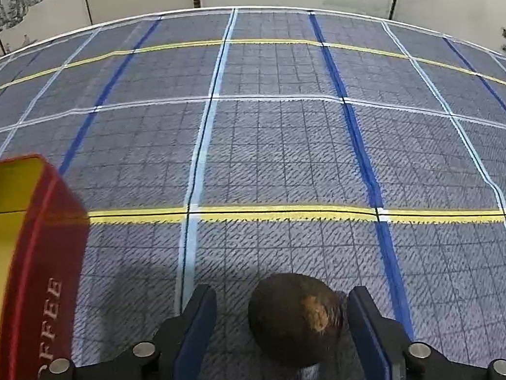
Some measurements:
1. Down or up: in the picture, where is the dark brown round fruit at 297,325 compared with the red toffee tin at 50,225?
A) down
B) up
A
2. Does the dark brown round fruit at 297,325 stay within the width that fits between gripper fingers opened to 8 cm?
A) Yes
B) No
A
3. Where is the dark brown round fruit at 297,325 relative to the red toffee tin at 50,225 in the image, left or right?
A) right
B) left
A
